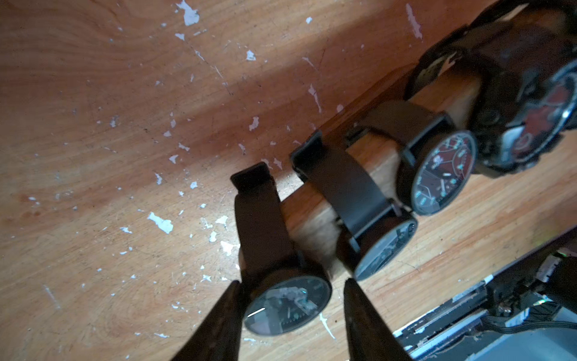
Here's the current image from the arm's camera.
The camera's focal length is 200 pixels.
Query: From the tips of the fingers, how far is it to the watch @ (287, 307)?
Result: 1.6 cm
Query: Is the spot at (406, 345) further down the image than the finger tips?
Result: yes
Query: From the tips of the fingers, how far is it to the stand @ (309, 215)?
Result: 3.8 cm
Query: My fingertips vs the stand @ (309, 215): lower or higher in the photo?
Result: lower
